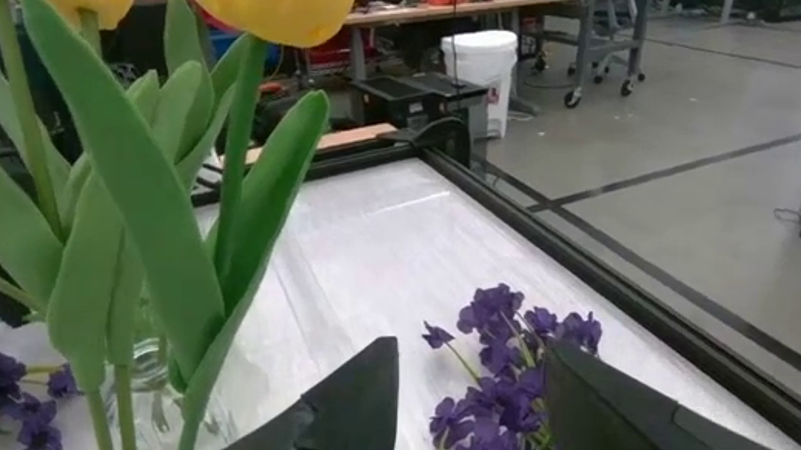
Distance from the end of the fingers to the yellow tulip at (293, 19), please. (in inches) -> 2.9 inches
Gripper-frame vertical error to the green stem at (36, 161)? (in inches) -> 1.4 inches up
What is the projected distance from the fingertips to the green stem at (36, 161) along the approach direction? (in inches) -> 2.2 inches
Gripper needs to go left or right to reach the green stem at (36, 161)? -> left
